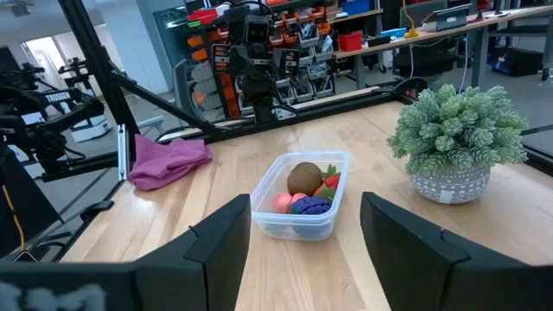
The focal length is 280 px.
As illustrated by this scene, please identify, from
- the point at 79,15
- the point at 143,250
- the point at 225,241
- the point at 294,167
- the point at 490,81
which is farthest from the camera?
the point at 490,81

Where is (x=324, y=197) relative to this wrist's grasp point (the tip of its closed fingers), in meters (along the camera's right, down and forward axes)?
(0.054, 0.037, 0.280)

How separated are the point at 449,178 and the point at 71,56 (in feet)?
20.655

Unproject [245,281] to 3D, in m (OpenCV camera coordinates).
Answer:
(-0.037, 0.144, 0.324)

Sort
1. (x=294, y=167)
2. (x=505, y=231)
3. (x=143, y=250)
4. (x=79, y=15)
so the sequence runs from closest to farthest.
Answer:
(x=505, y=231)
(x=143, y=250)
(x=294, y=167)
(x=79, y=15)

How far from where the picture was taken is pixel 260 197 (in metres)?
0.396

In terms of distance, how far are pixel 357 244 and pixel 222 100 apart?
2618 mm

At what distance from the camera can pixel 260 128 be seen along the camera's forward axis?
30.28 inches

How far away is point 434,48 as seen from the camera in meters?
2.849

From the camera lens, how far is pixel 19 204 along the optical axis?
2.097 m

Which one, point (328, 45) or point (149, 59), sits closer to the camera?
point (328, 45)

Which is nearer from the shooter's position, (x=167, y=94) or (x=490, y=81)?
(x=490, y=81)

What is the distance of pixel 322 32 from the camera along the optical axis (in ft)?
7.420

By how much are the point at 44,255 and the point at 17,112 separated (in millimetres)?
511

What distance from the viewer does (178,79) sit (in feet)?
7.014

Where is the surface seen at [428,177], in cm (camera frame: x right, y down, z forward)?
(18.6, 2.5, 34.4)

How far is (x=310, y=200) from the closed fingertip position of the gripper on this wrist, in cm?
26.0

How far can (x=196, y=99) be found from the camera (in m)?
2.942

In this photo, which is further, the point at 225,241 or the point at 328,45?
the point at 328,45

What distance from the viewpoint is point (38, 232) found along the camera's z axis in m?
2.214

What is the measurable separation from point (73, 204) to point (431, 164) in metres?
3.192

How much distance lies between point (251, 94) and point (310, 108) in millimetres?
187

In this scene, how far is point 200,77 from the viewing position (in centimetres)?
282.4

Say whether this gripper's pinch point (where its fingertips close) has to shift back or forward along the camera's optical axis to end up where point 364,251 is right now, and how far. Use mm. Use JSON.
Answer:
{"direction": "forward", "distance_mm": 217}

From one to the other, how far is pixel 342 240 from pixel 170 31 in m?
6.129

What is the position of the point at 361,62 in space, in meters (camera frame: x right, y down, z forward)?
(0.812, -0.920, 2.706)

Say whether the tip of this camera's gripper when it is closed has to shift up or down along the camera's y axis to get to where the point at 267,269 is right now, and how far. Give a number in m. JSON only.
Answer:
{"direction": "down", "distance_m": 0.116}
